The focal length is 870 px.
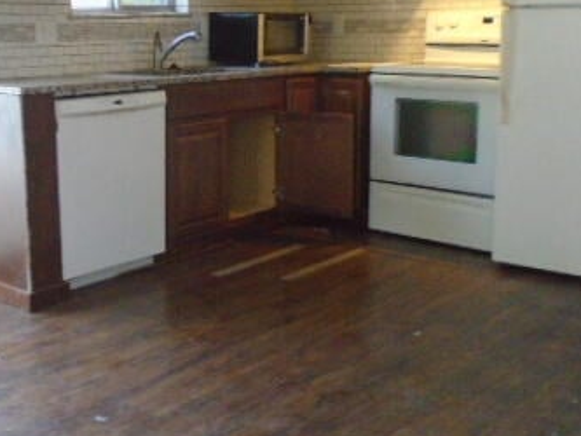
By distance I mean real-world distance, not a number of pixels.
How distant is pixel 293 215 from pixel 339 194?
0.37 metres

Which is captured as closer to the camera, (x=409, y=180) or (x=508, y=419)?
(x=508, y=419)

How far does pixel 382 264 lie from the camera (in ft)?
14.3

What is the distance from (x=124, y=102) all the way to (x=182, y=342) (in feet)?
3.92

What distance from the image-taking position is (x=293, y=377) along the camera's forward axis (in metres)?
2.97

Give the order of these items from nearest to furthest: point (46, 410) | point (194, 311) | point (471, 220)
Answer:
point (46, 410) → point (194, 311) → point (471, 220)

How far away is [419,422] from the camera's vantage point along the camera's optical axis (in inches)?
106

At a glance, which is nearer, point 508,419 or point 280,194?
point 508,419

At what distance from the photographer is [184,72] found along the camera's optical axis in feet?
15.0

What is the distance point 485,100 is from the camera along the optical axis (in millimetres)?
4311

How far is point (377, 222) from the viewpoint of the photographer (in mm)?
4873

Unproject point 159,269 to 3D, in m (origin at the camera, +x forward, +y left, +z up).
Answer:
(4.20, 0.64, -0.25)

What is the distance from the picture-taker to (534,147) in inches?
159

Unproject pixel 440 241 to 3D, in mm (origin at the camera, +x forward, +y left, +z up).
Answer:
(4638, -776, -119)

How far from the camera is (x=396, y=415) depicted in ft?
8.93

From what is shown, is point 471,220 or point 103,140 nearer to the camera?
point 103,140

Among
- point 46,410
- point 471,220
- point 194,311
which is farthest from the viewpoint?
point 471,220

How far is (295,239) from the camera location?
15.7 ft

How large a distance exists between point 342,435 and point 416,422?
0.79 ft

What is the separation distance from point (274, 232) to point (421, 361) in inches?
75.7

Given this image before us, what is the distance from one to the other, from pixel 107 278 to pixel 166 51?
1.35 meters

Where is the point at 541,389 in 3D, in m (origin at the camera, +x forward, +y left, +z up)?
(2.94, -0.81, -0.55)

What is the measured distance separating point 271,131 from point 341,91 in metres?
0.48
